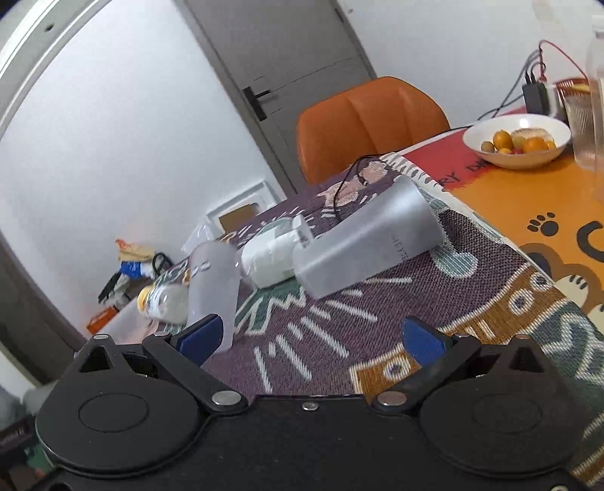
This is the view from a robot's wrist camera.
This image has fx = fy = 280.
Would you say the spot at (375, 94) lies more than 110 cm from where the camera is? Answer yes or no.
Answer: No.
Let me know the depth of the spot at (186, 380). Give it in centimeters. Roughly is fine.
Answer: Estimated at 6 cm.
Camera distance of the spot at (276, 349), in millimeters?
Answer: 283 mm or so.
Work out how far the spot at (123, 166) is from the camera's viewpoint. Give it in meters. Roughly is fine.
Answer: Approximately 1.55 m.
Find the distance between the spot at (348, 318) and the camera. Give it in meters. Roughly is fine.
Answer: About 0.27 m from the camera.
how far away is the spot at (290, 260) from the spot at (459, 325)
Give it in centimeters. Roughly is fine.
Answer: Straight line: 21 cm.
